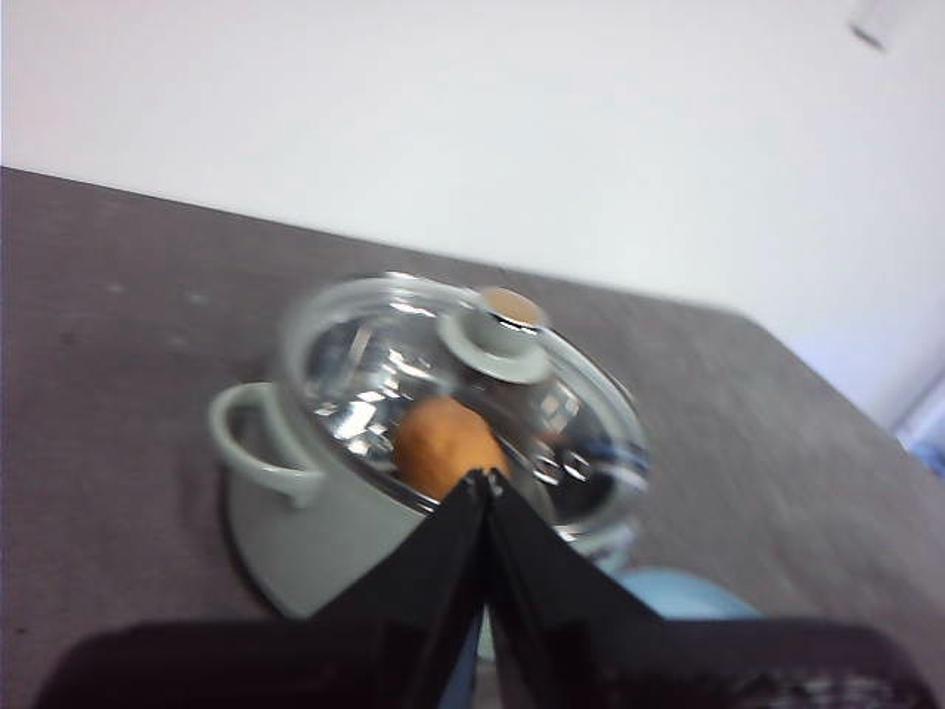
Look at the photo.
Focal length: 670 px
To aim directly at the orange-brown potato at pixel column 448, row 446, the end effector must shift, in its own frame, down.
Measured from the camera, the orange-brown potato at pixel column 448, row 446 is 15.8 inches away.
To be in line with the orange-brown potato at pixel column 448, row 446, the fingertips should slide 0.8 inches to the left.
